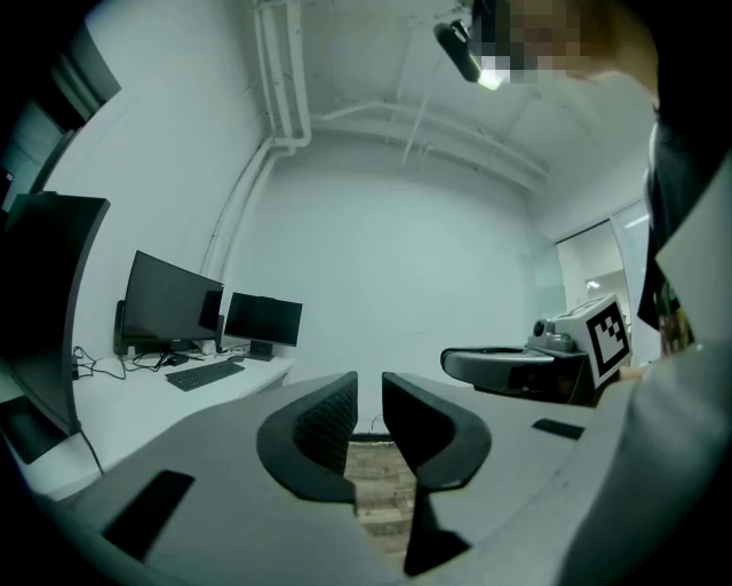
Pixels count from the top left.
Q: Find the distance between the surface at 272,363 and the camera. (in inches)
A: 41.3 inches.
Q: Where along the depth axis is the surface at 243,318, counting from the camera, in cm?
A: 107.6 centimeters.
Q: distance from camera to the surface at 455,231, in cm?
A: 186.1 centimeters.
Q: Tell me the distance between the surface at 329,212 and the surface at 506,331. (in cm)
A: 243.4 centimeters.
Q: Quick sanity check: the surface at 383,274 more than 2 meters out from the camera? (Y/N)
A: N.
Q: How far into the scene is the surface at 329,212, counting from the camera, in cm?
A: 165.5 centimeters.
